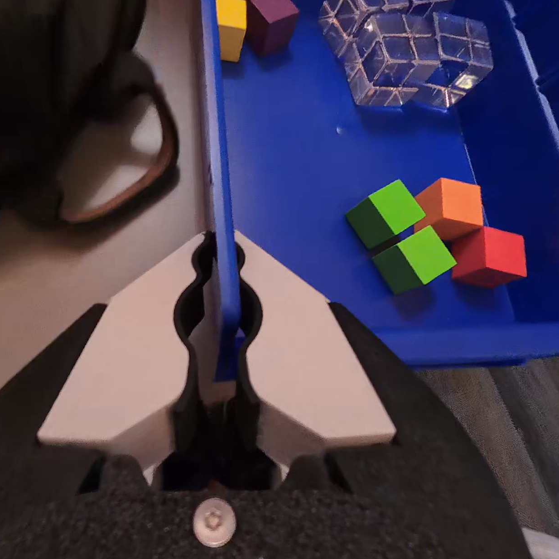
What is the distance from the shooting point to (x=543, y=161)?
228 millimetres

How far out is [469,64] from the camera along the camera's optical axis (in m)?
0.238

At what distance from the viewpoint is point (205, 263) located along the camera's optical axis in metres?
0.123

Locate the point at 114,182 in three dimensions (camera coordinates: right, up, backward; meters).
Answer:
(-0.094, 0.055, -0.191)

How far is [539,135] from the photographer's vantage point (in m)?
0.229

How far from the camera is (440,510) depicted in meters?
0.060

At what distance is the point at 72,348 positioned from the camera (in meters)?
0.076

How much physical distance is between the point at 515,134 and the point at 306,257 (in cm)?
14.7

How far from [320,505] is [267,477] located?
0.426 feet

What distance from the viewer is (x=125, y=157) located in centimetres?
19.7

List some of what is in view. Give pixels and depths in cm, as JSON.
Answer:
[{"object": "blue plastic bin", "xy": [214, 115], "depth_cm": 11.6}, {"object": "yellow cube", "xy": [230, 26], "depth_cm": 20.9}, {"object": "orange cube", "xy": [451, 205], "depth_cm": 21.9}]

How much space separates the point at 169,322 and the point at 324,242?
0.147m

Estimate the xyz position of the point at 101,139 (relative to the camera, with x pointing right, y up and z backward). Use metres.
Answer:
(-0.104, 0.081, -0.195)

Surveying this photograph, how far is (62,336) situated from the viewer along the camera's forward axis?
78 mm

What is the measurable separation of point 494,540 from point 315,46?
28.2 cm
